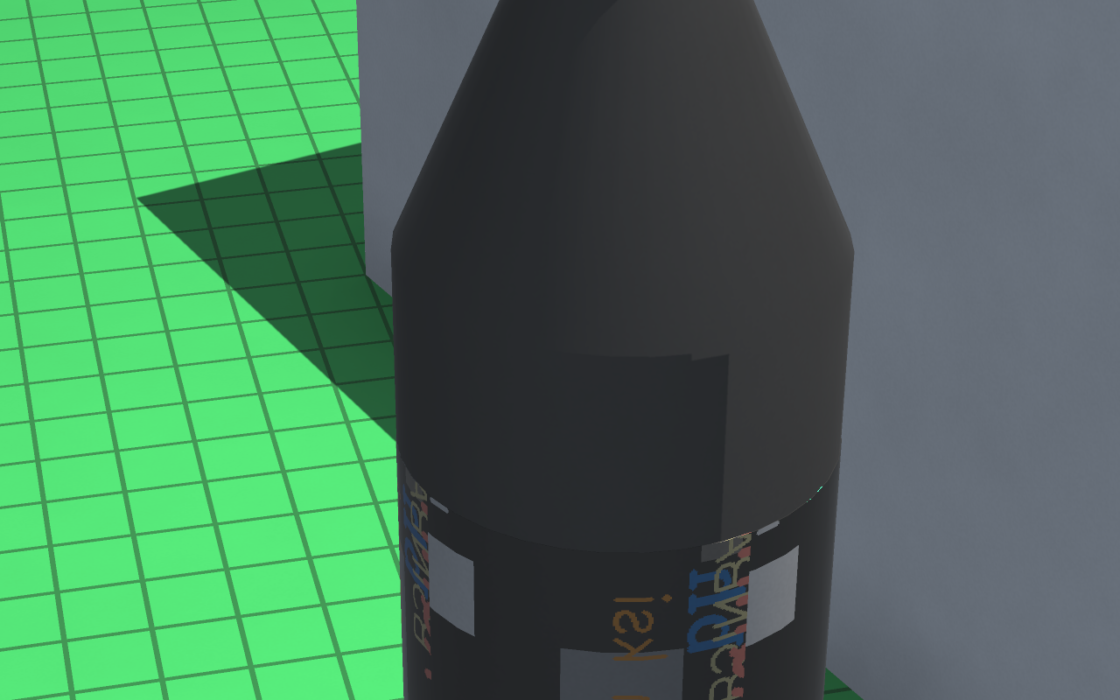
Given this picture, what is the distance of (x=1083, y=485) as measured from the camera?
526 millimetres

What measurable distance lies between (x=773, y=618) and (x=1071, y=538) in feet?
0.43

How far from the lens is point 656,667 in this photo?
0.42 m

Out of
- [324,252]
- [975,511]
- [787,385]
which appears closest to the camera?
[787,385]

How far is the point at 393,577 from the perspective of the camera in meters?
0.66

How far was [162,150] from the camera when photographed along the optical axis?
887 millimetres

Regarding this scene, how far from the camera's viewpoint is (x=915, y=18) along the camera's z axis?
1.751 feet

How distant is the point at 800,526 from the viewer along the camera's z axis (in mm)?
421

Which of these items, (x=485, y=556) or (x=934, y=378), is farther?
(x=934, y=378)

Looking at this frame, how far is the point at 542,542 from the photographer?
1.342 ft

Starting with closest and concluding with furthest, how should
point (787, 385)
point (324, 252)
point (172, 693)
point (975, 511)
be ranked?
point (787, 385), point (975, 511), point (172, 693), point (324, 252)

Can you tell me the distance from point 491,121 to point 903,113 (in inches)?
6.80

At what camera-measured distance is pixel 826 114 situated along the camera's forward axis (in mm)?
570

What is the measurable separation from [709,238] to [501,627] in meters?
0.08

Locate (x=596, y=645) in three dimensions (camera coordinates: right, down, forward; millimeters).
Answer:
(6, 48, 416)

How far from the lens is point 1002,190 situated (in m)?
0.52

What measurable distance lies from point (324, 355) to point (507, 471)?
0.36 meters

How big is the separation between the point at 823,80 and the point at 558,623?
19.3cm

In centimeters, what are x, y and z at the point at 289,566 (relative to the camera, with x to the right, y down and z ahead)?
(-7.0, 5.6, 66.8)

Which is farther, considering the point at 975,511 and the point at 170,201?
the point at 170,201

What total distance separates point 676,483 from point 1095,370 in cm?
14.3

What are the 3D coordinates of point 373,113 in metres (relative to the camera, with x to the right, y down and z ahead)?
(-0.056, -0.071, 0.773)
